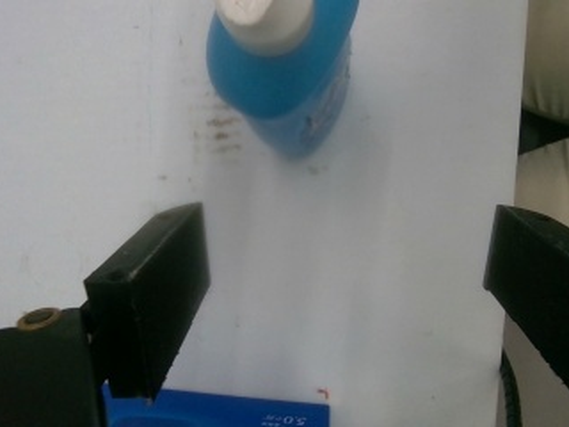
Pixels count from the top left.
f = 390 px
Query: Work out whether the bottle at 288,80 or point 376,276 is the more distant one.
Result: Looks like point 376,276.
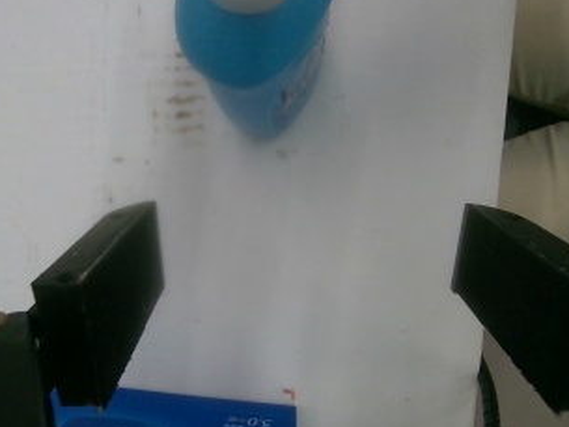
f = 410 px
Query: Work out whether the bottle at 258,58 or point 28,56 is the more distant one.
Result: Looks like point 28,56.
